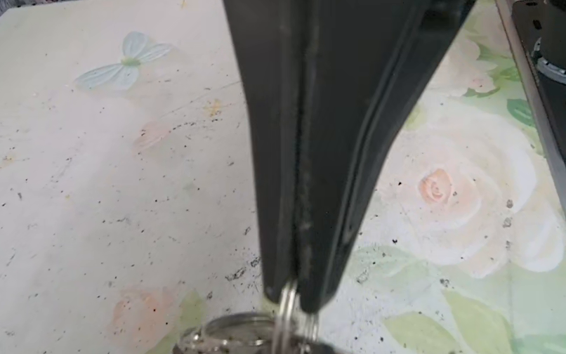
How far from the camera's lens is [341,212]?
3.24 inches

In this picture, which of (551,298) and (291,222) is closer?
(291,222)

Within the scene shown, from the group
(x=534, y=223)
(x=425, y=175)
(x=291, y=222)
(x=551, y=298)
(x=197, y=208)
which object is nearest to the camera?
(x=291, y=222)

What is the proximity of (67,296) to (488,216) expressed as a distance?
305 mm

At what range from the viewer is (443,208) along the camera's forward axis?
0.339 metres

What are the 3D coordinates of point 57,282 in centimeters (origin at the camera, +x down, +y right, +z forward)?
(7.1, -16.8, 37.3)

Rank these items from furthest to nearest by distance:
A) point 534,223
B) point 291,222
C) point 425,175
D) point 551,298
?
1. point 425,175
2. point 534,223
3. point 551,298
4. point 291,222

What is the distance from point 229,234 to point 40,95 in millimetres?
328

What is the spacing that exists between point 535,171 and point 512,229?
0.053 metres

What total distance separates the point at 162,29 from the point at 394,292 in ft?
1.425

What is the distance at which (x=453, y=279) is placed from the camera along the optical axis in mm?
306

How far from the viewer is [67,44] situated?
2.023ft

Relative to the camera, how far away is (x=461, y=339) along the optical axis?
28.4cm

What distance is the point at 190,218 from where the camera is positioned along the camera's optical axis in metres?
0.384

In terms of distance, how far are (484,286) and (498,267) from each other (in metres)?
0.016

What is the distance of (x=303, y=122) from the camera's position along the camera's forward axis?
7.9 centimetres

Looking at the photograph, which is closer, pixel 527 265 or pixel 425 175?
pixel 527 265

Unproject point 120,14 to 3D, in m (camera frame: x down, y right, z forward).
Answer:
(-0.213, -0.225, 0.641)

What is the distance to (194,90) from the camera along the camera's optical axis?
494mm

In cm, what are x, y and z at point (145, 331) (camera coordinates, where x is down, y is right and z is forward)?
(9.2, -9.1, 33.2)

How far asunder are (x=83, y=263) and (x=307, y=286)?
0.334m

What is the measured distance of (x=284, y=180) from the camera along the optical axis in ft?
0.264

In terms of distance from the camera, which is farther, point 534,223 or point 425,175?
point 425,175
